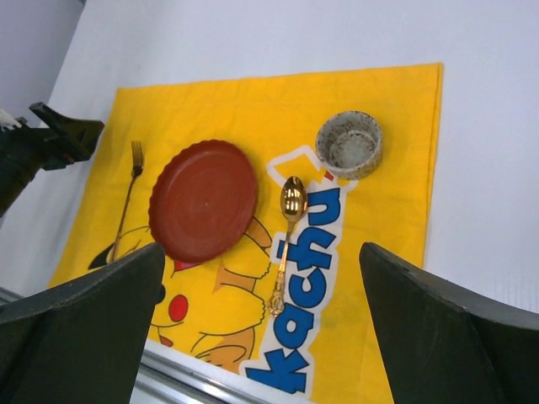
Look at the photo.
How far must I push the gripper forward so the fingertips line up with the spoon seen at (292,194), in mm?
About 177 millimetres
Relative to the hand, does the plate seen at (205,194) fall on the left or right?
Left
How far do the arm's fingertips sit from the grey speckled bowl seen at (349,139), in mm?
About 280 millimetres
If you want to line up with the spoon seen at (292,194), is it a left or a right move?
Right
